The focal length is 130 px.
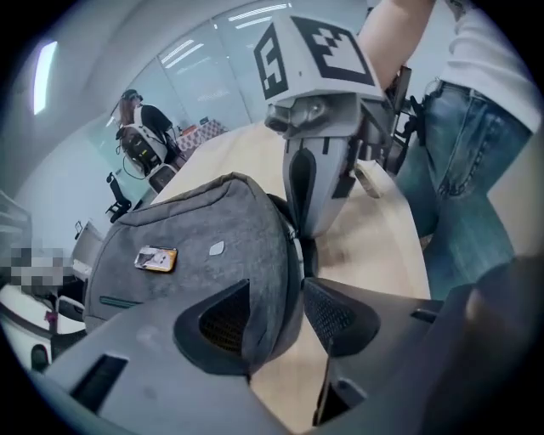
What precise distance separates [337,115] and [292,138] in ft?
0.187

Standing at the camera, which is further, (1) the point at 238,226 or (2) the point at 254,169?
(2) the point at 254,169

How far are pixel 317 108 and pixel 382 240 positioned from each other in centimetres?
18.3

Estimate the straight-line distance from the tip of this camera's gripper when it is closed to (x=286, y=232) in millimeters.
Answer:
50

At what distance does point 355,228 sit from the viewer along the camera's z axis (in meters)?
0.170

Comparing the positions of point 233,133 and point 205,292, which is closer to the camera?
point 205,292

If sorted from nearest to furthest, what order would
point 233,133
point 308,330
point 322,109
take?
point 322,109 < point 308,330 < point 233,133

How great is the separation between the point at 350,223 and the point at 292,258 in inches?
4.48

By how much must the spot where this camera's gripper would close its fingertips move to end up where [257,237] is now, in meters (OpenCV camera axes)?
(-0.029, -0.029, 0.043)

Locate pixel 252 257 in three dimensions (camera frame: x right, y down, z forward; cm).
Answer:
(-2.4, 4.7, 14.1)

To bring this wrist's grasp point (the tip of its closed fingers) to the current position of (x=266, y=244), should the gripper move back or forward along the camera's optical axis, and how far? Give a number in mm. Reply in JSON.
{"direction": "forward", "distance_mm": 32}

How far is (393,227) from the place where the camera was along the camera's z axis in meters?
0.153

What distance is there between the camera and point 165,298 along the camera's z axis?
12.5 centimetres

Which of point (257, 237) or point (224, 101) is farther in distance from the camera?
point (224, 101)

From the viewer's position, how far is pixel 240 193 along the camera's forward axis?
0.675 ft

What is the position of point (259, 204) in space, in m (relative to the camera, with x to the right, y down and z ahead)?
(-0.019, -0.017, 0.168)

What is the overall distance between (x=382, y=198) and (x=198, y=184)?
474 millimetres

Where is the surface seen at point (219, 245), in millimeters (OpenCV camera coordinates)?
(-73, 39, 163)

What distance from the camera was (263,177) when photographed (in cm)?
29.8

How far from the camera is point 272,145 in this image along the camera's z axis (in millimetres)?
406

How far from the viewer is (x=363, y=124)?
3.65 inches

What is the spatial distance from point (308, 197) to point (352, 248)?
9.7cm

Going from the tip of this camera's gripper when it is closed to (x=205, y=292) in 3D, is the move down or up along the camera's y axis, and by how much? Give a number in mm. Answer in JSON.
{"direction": "down", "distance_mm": 39}

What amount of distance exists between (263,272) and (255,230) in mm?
54

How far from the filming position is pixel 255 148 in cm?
42.8

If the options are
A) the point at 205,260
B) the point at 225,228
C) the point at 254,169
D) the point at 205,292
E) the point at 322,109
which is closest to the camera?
the point at 322,109

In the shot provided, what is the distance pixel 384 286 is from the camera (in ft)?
0.376
